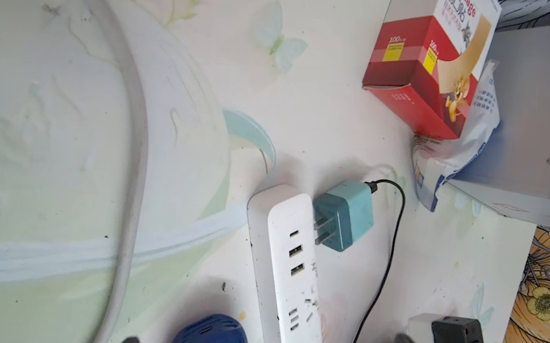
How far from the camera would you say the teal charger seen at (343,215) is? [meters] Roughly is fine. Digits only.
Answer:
0.27
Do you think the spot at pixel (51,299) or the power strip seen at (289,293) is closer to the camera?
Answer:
spot at pixel (51,299)
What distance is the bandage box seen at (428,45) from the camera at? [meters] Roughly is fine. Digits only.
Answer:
0.26
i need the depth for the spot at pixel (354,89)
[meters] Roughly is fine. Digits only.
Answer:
0.29
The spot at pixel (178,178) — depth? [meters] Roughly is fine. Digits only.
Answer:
0.20
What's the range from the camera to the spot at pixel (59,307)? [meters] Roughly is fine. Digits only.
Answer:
0.18
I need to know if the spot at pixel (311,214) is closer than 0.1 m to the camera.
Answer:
Nope.
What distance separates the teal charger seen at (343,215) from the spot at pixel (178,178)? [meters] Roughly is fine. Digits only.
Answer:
0.13
